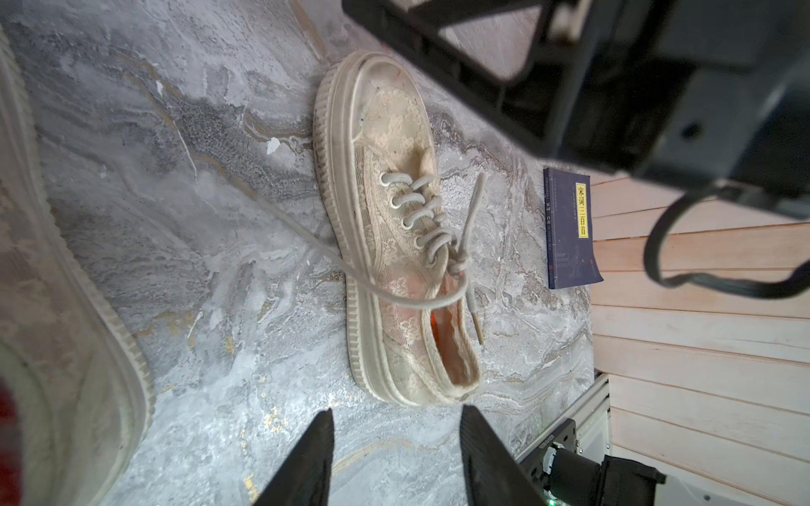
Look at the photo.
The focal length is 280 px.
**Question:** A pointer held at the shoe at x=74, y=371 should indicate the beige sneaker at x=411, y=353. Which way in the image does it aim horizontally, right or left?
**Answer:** right

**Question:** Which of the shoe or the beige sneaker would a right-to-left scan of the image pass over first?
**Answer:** the beige sneaker

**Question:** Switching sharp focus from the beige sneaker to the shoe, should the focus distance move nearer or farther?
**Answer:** nearer

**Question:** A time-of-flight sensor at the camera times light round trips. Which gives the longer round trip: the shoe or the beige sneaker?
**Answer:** the beige sneaker

